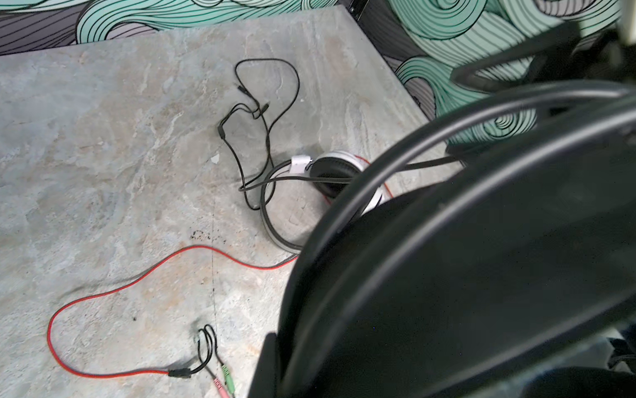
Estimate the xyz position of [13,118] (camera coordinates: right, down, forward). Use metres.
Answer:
(-0.495, -0.122, 0.391)

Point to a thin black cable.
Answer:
(267, 111)

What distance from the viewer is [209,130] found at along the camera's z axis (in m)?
0.521

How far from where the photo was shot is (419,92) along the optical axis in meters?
0.851

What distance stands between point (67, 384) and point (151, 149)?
0.331 m

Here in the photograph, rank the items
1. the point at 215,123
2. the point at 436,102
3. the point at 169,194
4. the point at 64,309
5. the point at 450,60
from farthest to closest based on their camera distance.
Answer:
the point at 436,102 > the point at 450,60 > the point at 215,123 > the point at 169,194 > the point at 64,309

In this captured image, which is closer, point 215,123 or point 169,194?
point 169,194

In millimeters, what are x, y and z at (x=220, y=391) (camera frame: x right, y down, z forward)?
(-136, 248, 383)

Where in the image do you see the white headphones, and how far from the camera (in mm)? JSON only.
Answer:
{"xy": [331, 172], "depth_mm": 497}

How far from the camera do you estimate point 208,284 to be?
1.401 feet

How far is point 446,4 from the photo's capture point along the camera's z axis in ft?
2.340

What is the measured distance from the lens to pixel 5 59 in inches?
16.33

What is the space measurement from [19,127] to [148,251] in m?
0.286

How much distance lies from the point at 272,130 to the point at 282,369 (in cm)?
53.9

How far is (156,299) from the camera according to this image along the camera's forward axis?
1.288 ft

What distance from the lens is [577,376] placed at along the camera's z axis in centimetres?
16.0

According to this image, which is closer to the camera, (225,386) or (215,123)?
(225,386)

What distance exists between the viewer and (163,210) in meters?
0.437

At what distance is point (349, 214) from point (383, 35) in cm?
93.2
